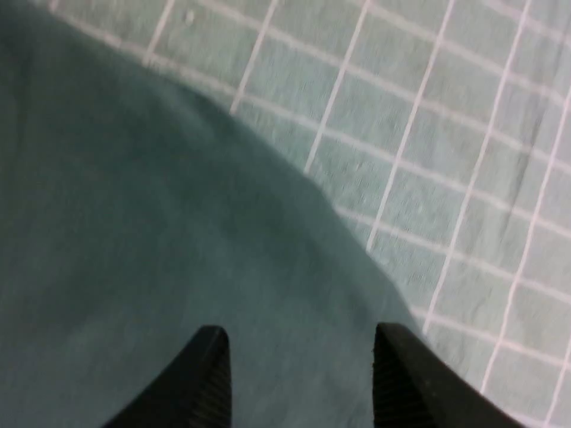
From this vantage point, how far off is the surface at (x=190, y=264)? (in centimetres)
26.5 centimetres.

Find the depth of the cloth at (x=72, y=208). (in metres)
0.249 metres.

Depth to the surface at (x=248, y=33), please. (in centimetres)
27.8 centimetres.

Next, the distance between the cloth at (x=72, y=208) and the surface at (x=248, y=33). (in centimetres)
12.3 centimetres.

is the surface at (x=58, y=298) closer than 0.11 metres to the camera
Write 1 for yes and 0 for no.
0

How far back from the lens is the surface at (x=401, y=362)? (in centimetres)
9.5 centimetres.

